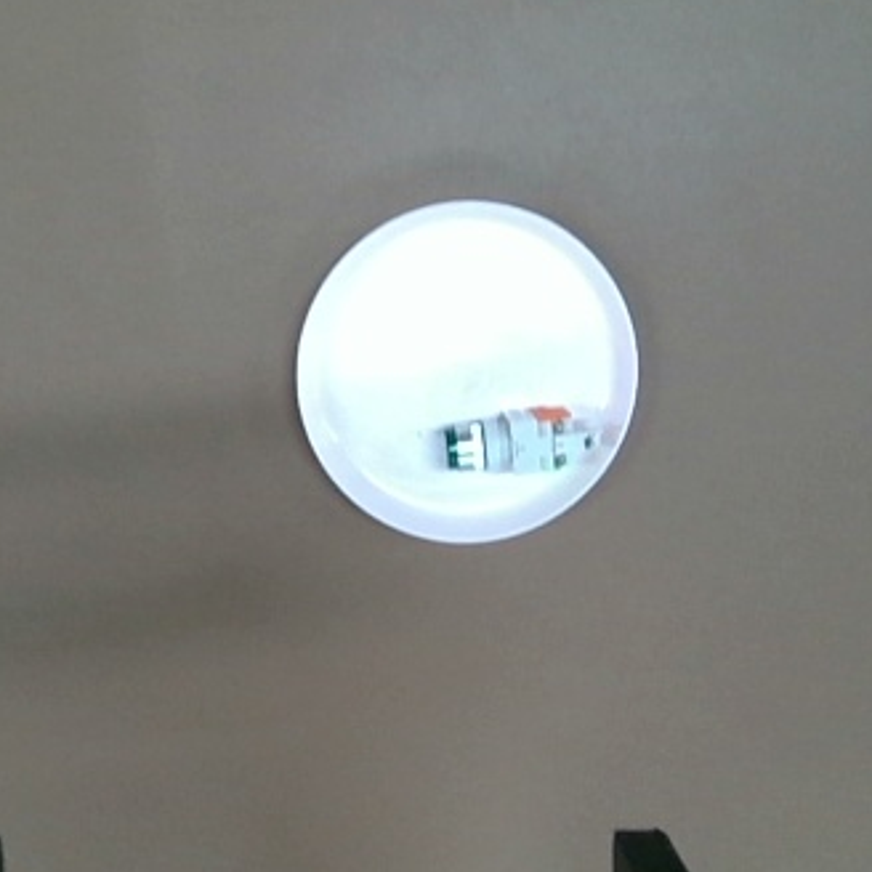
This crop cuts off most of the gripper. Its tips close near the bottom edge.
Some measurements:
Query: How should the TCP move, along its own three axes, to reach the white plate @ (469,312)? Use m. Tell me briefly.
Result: I'd say 0.064 metres right, 0.103 metres up and 0.412 metres forward.
